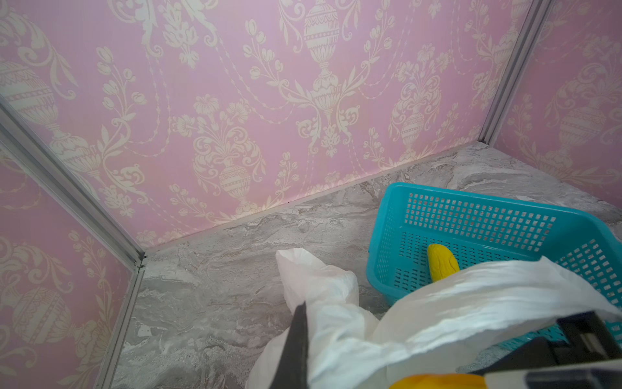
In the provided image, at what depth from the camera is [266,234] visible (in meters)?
0.599

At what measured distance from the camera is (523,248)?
0.470m

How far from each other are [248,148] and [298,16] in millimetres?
295

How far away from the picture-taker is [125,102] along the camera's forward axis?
17.22 inches

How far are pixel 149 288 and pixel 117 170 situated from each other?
0.270 meters

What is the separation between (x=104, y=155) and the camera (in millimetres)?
474

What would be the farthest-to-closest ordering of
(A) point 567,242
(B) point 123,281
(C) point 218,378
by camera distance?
(B) point 123,281 → (A) point 567,242 → (C) point 218,378

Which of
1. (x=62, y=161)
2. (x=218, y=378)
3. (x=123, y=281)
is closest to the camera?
(x=218, y=378)

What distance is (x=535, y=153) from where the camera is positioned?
0.705 meters

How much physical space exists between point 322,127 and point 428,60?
1.105ft

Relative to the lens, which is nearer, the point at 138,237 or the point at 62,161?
the point at 62,161

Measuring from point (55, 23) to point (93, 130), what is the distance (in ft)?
0.556

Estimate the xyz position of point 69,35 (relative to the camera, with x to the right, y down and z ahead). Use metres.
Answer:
(-0.401, -0.243, 0.364)

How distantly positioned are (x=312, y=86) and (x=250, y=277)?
45.5 centimetres

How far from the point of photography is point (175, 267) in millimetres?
552

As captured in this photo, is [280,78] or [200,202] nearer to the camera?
[280,78]

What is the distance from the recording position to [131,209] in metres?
0.558

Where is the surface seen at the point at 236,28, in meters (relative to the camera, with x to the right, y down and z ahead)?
(-0.143, -0.302, 0.431)

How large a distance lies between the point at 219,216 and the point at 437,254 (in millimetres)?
573

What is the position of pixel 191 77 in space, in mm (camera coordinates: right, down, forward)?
(-242, -221, 452)

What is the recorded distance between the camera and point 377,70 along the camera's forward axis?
1.860 ft

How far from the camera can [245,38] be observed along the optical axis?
0.445 metres

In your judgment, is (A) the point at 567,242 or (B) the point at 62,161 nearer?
(A) the point at 567,242
